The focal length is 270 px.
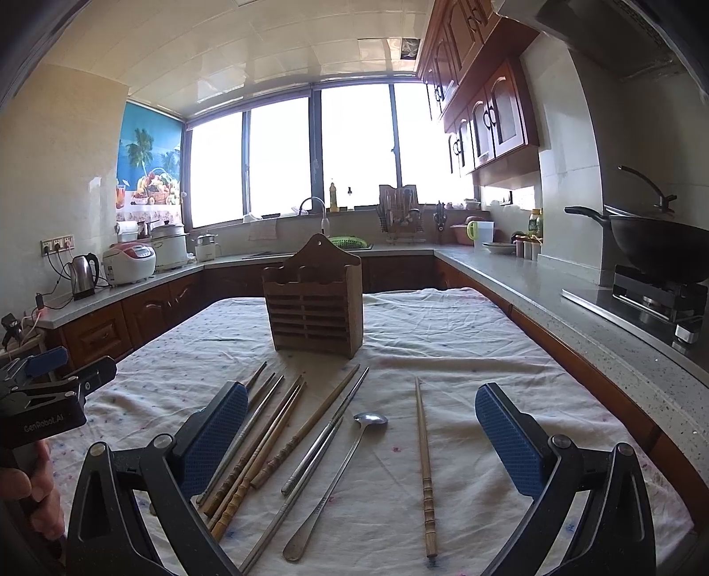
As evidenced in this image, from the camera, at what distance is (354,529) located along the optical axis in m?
0.141

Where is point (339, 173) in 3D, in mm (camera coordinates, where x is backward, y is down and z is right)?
(-2020, -1056, -167)

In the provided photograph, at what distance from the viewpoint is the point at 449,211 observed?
180.9cm

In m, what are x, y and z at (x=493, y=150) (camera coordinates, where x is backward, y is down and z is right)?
(-1.012, -0.714, 0.618)

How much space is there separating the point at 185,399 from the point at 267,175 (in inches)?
88.16

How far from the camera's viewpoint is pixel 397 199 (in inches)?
66.48

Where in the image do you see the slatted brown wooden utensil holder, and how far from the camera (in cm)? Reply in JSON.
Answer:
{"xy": [314, 305], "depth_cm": 39.7}

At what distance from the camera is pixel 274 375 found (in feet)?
1.174

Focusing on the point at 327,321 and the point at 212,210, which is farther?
the point at 212,210

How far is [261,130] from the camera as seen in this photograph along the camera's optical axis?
1.955 meters

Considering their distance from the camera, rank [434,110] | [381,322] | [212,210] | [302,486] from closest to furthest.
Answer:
[302,486] → [381,322] → [434,110] → [212,210]

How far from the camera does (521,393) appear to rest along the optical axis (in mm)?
272

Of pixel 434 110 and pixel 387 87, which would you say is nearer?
pixel 434 110

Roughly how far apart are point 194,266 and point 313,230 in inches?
35.08

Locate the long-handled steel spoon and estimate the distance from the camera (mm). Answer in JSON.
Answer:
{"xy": [340, 466], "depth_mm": 204}

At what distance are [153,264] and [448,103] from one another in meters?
1.882

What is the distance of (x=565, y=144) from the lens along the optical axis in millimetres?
562

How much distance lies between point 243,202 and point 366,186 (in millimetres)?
1072

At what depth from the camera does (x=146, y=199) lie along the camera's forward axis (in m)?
1.576
